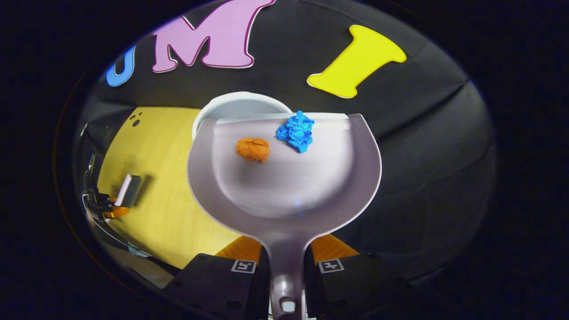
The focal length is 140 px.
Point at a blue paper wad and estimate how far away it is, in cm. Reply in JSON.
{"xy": [295, 132], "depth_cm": 16.3}
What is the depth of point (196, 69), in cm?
26.4
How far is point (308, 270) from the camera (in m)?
0.07
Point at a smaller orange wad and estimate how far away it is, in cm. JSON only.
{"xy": [253, 149], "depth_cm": 16.7}
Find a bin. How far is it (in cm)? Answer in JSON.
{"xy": [236, 108], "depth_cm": 33.9}
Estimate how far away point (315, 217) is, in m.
0.13
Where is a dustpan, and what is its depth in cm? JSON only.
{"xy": [284, 186], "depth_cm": 16.1}
